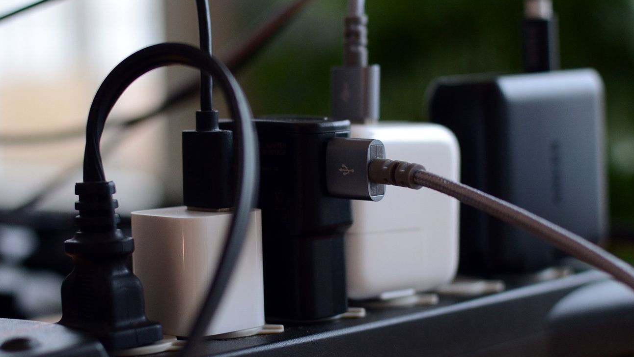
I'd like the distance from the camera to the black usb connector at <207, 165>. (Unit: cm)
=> around 31.7 cm
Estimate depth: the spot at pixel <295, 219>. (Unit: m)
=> around 0.325 m
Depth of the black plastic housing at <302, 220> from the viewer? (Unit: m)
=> around 0.324 m
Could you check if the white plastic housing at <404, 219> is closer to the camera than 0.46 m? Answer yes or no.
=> yes
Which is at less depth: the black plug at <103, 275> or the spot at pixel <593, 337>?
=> the black plug at <103, 275>
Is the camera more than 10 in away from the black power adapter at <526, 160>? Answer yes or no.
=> yes
